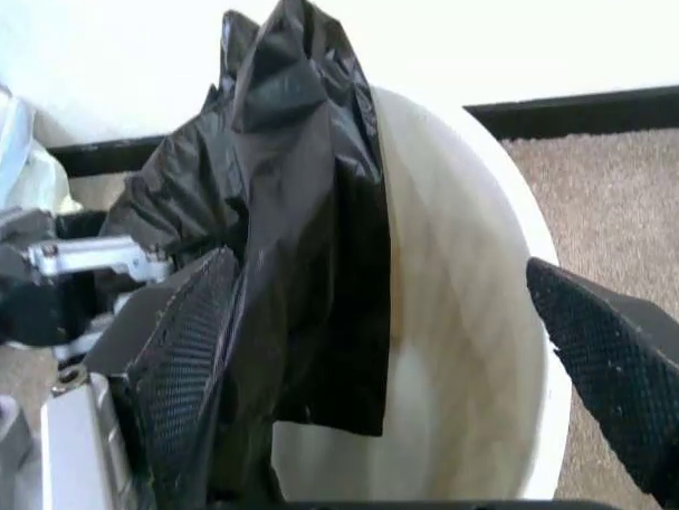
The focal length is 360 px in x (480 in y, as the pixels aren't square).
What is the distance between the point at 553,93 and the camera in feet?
1.607

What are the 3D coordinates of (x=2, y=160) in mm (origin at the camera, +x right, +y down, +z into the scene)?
(-468, -98, 491)

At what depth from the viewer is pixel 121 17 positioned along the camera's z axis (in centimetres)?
45.6

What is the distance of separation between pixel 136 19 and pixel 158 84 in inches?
3.01

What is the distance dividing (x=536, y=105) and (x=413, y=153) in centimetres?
34.8

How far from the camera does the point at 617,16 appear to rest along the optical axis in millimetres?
417

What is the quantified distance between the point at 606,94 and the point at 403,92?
15.97 inches

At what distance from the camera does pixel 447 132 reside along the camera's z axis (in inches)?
8.66

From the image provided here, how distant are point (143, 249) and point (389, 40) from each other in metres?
0.378

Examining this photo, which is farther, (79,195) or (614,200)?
(79,195)

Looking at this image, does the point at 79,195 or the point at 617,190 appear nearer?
the point at 617,190

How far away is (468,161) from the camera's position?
21.4 centimetres

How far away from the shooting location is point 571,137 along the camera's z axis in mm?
518

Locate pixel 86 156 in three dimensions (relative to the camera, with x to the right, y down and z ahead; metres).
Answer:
(-0.439, -0.128, 0.616)

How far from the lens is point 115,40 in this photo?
477mm

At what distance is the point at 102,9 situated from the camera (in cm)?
44.9

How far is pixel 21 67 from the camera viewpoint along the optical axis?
514 mm

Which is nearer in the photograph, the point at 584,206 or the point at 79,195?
the point at 584,206

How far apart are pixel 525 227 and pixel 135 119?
1.923ft

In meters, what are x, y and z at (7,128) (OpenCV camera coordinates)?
(-0.482, -0.138, 0.513)

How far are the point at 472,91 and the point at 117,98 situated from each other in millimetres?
519
